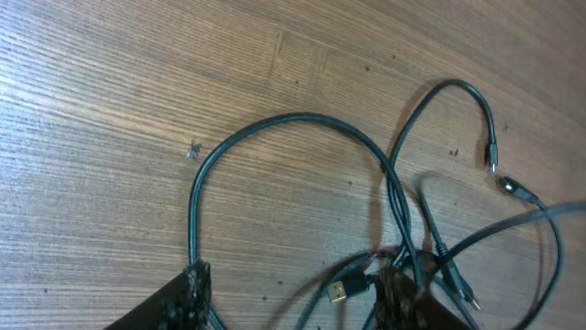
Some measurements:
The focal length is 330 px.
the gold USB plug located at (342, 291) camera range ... 24 cm.
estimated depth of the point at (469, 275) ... 30 cm.
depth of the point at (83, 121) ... 18 cm.
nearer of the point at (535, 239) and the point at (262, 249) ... The point at (262, 249).
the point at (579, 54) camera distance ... 38 cm.
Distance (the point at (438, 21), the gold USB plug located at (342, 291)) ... 25 cm.
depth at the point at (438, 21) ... 29 cm.
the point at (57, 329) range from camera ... 18 cm.
